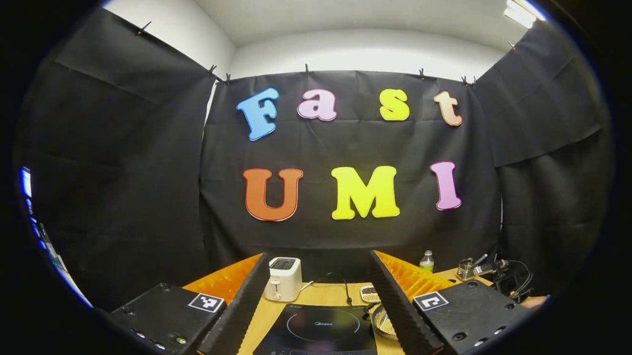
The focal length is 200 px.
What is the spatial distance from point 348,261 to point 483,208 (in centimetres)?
84.0

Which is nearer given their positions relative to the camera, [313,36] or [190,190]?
[190,190]

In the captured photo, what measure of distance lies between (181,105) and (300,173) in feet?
2.593

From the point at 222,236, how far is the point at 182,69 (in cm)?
111.3

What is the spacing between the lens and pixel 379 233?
88.6 centimetres

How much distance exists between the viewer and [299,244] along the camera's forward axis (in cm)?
90.9

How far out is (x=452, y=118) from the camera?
3.067 feet

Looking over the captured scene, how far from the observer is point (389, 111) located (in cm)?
98.3

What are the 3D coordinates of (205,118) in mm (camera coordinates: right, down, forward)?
(-689, -403, 1033)

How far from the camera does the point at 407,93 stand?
991 millimetres

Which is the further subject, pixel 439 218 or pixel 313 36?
pixel 313 36

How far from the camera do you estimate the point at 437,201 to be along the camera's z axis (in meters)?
0.869

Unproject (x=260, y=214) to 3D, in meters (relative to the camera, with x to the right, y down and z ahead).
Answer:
(-0.275, 0.212, 0.940)

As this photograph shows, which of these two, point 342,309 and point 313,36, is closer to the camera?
point 342,309

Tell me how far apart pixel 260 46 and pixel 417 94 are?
6.529 feet

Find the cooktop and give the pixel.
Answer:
[318, 333]

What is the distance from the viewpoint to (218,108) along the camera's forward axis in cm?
103.7

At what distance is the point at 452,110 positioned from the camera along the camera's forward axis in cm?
93.9
